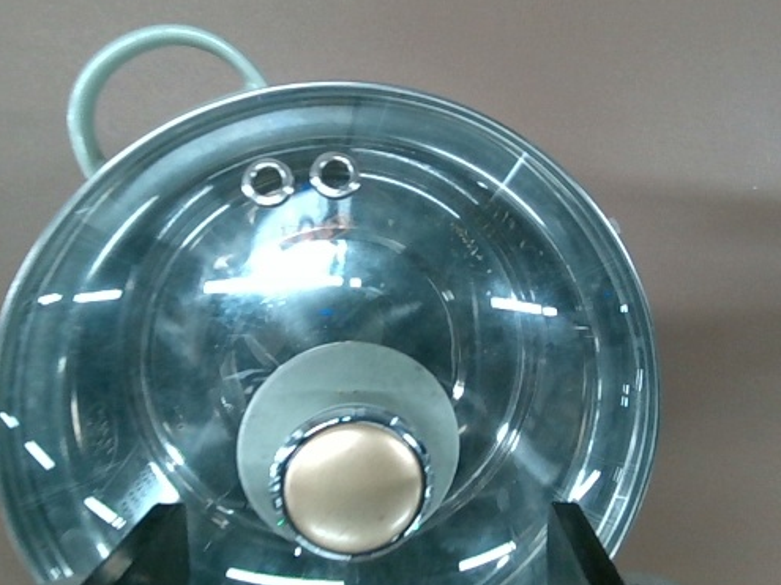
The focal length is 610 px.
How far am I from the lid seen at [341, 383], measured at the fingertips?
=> The lid seen at [341, 383] is 36 millimetres away.
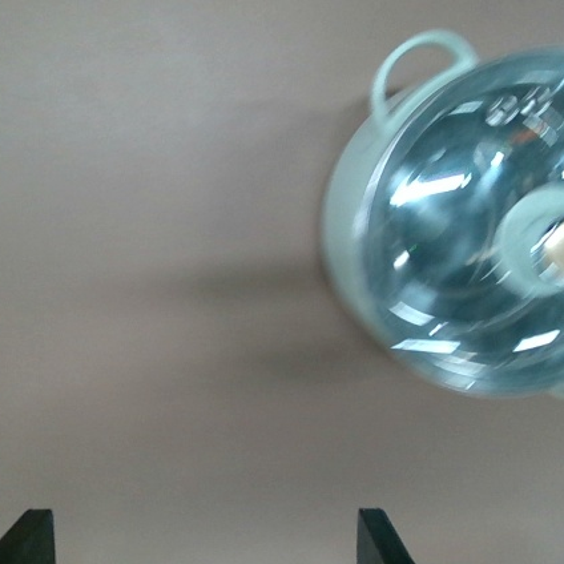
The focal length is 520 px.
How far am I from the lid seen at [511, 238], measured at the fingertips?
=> The lid seen at [511, 238] is 272 millimetres away.
